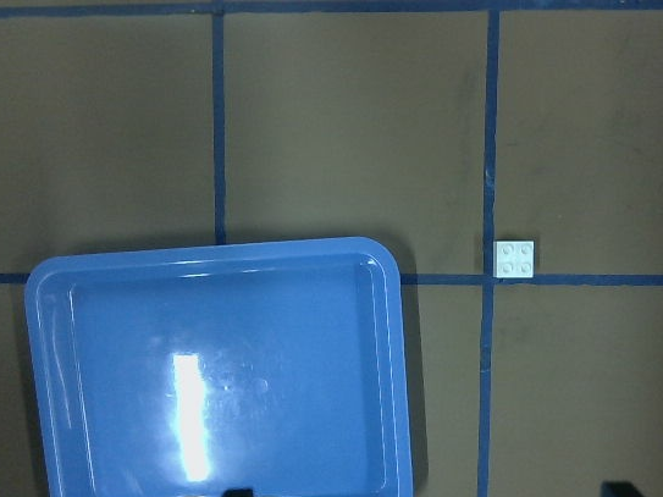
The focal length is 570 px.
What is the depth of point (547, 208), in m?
0.51
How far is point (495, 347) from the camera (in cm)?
52.6
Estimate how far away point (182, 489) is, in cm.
54.9
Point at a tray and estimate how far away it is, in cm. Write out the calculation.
Position in the image: (221, 390)
Edges: (36, 404), (407, 381)
Apparent size = √((407 - 36)² + (404 - 381)²) = 372 px
Real size ≈ 34.0 cm
Distance from the camera = focal length × real size / apparent size = 570 × 34.0 / 372 = 52.1 cm
